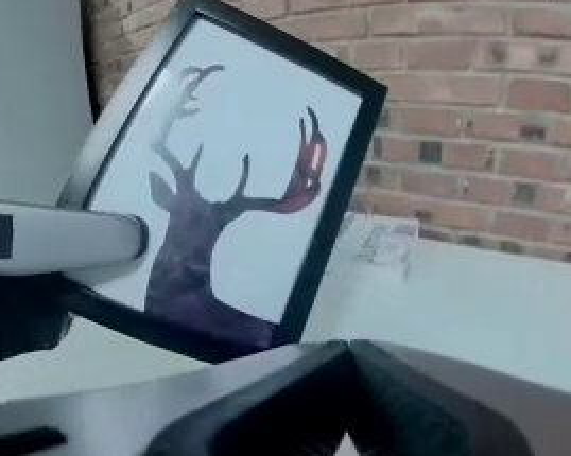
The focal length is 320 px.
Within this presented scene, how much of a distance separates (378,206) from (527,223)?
0.296 metres

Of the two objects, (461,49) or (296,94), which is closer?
(296,94)

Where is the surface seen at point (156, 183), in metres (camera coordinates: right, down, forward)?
(-0.073, -0.023, 0.176)

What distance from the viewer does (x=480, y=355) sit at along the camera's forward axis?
0.331 metres

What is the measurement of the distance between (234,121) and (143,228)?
0.080 m

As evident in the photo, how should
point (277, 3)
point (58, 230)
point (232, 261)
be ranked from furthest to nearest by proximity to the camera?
point (277, 3) → point (232, 261) → point (58, 230)

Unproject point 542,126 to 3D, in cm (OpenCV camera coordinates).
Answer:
(41.3, -15.8, 39.5)

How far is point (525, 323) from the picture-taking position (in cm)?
35.6

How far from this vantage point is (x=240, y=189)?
0.183m

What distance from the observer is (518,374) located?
29.3 centimetres

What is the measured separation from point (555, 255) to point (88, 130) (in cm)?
144.1

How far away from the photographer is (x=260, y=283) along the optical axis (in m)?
0.177

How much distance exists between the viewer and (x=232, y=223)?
0.593 ft

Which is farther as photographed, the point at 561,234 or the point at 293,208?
the point at 561,234

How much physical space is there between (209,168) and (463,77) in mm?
477

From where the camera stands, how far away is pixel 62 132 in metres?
1.011

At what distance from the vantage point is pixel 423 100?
0.499m

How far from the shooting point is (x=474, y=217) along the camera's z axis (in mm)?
531

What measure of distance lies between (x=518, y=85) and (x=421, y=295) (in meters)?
0.376

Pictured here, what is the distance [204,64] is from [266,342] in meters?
0.168

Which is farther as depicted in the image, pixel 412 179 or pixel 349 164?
pixel 412 179

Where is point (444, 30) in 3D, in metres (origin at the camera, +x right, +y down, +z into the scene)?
(0.257, -0.328, 0.424)

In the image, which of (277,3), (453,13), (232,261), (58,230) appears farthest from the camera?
(277,3)
